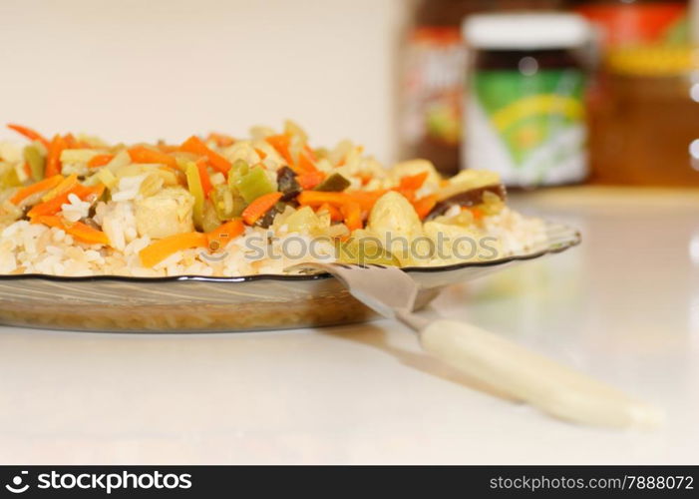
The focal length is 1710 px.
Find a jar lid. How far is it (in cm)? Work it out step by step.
Position in the image: (525, 31)
Opposite edges: (462, 31), (590, 31)
Apparent size = 590 - 462 = 128 px
True size ~ 8.6 cm
Depth = focal length * true size / apparent size = 1710 * 8.6 / 128 = 114.9 cm
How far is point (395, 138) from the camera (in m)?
1.35
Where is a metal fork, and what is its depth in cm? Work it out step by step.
Position in the image: (494, 352)
Opposite edges: (296, 265), (655, 424)
Apparent size = sqrt((655 - 296)**2 + (424 - 265)**2) = 393 px
True size ~ 13.1 cm
Depth = focal length * true size / apparent size = 1710 * 13.1 / 393 = 57.0 cm
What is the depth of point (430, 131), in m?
1.24
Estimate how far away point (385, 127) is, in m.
1.34
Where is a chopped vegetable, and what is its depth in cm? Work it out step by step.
Position in the image: (74, 230)
Opposite edges: (35, 217), (109, 242)
Apparent size = sqrt((109 - 35)**2 + (242 - 217)**2) = 78 px
True size ~ 3.1 cm
Depth = focal length * true size / apparent size = 1710 * 3.1 / 78 = 68.0 cm
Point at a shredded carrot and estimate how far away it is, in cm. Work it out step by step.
Position in the image: (340, 198)
Opposite edges: (296, 198), (385, 193)
Apparent size = sqrt((385 - 296)**2 + (198 - 193)**2) = 89 px
True size ~ 3.7 cm
Depth = focal length * true size / apparent size = 1710 * 3.7 / 89 = 71.1 cm
